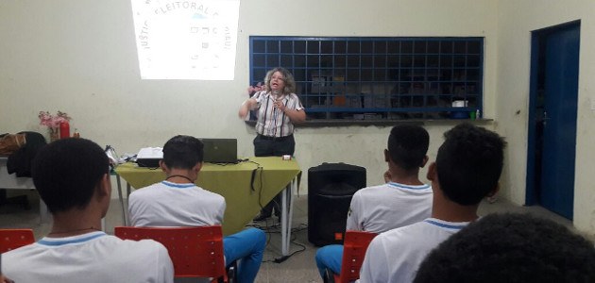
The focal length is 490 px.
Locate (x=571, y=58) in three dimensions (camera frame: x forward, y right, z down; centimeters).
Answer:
(459, 259, -79)

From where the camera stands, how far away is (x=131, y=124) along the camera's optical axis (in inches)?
224

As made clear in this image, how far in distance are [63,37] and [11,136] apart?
1.32m

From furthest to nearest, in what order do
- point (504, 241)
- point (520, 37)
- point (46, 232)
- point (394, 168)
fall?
point (520, 37) → point (46, 232) → point (394, 168) → point (504, 241)

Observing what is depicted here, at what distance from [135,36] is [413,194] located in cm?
435

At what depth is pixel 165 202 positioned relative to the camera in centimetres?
225

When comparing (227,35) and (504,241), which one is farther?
(227,35)

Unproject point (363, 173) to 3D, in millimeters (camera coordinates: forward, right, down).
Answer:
(3947, 533, 257)

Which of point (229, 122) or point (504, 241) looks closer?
point (504, 241)

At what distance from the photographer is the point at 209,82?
5.68 metres

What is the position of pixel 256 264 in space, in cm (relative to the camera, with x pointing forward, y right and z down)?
(273, -23, 69)

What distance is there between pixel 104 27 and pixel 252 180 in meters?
3.08

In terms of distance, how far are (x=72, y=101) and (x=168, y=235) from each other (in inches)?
169

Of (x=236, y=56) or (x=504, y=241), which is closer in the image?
(x=504, y=241)

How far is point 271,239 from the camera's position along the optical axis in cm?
421

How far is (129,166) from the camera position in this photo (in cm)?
381

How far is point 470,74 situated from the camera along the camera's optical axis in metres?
6.01

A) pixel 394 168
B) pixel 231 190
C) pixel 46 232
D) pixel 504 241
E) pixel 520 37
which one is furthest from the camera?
pixel 520 37

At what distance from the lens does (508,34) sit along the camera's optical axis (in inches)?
221

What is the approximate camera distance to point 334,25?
5.75m

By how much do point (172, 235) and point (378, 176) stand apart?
14.3 feet

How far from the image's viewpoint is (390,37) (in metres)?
5.83

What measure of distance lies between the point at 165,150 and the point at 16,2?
4.01m
